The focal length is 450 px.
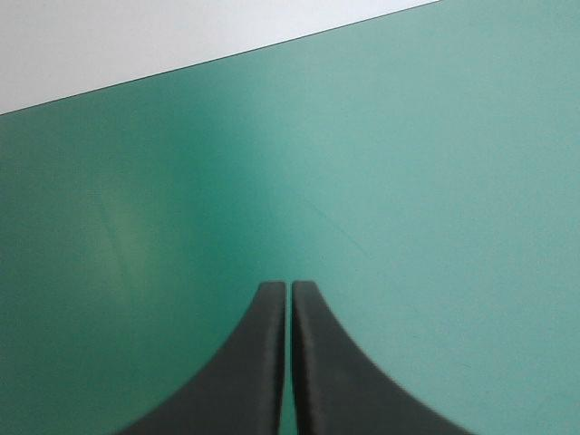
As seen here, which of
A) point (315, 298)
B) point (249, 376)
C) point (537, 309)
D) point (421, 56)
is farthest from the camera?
point (421, 56)

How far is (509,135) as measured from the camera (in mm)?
490

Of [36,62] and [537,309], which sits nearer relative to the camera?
[537,309]

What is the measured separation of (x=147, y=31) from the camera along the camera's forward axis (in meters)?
0.577

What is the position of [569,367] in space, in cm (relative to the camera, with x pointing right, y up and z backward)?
(23.8, -14.5, -38.0)

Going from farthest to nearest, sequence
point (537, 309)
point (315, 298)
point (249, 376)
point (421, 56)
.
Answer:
1. point (421, 56)
2. point (537, 309)
3. point (315, 298)
4. point (249, 376)

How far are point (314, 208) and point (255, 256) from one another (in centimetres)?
8.1

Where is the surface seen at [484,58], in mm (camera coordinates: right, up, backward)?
(238, 165, -543)

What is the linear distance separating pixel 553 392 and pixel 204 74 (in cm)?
50.5

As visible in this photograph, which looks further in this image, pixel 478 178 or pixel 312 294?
pixel 478 178

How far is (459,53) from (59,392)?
1.862ft

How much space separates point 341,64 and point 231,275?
297 mm

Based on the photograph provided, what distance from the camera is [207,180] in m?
0.509

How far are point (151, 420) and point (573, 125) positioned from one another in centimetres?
54.6

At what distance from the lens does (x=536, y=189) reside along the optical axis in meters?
0.457

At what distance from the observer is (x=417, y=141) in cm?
50.0

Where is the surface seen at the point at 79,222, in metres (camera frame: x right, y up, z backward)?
(-0.231, -0.030, -0.504)

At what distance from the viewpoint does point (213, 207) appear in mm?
493

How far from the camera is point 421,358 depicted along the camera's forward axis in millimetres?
397

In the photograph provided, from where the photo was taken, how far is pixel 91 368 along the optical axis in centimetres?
42.8

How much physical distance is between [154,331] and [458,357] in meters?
0.281

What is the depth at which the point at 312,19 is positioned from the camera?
0.596 meters
